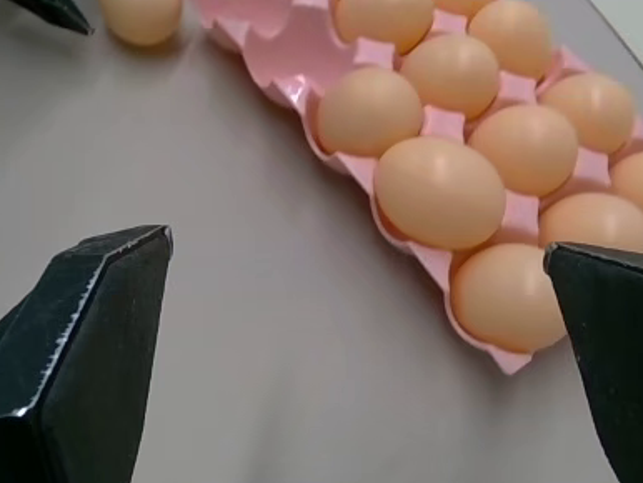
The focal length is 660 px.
At what distance from the camera does the spot at column 633, row 292 appear? [metres] Return JSON. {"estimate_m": 0.079}
At what distance from the camera does the spot at column 420, row 69 appear? [metres] Return JSON. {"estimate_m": 0.272}
At what distance from the camera does the spot at column 457, row 179 appear? [metres] Return JSON. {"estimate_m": 0.230}
At what distance from the camera does the spot at column 65, row 340 appear? [metres] Return JSON. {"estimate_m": 0.064}
